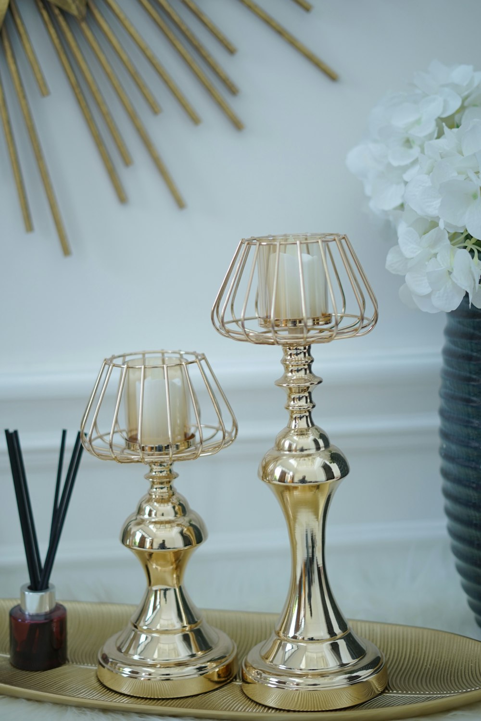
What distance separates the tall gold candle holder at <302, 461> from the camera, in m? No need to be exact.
Maybe 0.89 meters.
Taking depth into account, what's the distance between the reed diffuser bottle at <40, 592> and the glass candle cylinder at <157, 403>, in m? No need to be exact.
~0.21 meters
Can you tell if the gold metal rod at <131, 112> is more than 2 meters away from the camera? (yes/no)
No.
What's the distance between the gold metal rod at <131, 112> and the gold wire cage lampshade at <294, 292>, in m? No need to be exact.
0.34 meters or so.
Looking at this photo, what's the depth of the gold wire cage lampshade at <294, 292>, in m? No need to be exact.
Looks like 0.88 meters.
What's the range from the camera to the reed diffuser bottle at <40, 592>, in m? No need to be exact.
0.96 meters from the camera.
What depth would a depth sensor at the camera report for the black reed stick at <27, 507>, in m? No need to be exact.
Looks like 0.98 meters.
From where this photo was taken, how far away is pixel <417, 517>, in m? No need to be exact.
It's 1.20 meters away.
